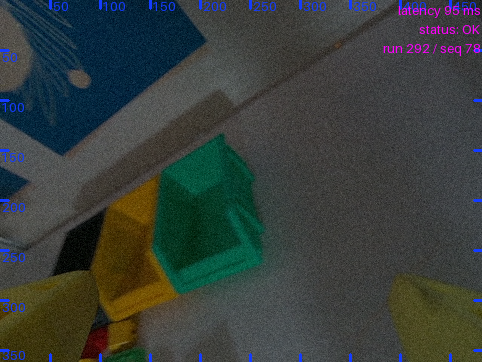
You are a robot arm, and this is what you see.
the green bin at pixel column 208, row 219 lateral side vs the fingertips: left
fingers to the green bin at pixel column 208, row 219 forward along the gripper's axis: 30 cm
